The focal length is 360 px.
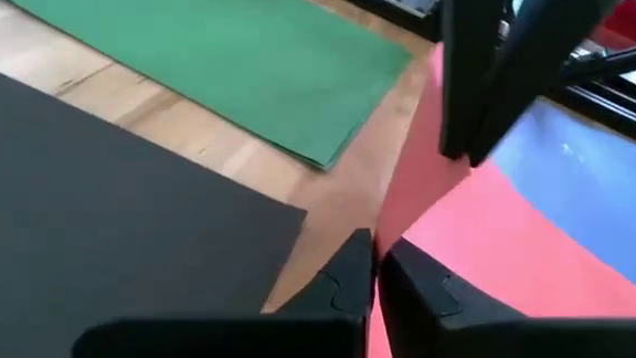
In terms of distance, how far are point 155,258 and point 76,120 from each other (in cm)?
11.2

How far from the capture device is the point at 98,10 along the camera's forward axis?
12.24 inches

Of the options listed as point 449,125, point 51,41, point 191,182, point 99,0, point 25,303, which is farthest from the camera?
point 99,0

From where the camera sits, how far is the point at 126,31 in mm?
302

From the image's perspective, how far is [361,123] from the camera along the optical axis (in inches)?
11.87

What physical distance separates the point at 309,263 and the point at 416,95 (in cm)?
22.4

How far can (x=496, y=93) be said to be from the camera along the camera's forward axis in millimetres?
80

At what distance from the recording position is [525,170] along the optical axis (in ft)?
1.01

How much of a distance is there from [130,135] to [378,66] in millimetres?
241

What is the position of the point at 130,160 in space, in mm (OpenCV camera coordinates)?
(-113, -11, 220)

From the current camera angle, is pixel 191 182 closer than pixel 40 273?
No

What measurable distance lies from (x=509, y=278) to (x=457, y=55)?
18.5 centimetres

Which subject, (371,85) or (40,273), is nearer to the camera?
(40,273)

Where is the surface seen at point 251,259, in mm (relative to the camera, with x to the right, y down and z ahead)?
(-36, 44, 198)

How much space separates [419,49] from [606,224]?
258 mm

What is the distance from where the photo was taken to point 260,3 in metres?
0.39

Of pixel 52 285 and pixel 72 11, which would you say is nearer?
pixel 52 285

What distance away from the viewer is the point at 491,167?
0.980ft

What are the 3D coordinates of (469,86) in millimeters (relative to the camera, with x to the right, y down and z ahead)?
(35, -22, 82)

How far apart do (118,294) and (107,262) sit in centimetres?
1.8

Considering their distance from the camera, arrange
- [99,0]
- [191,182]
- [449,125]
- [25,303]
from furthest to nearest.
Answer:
[99,0] > [191,182] > [25,303] > [449,125]

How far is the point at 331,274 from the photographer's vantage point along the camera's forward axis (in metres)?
0.07

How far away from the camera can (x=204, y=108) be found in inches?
10.50
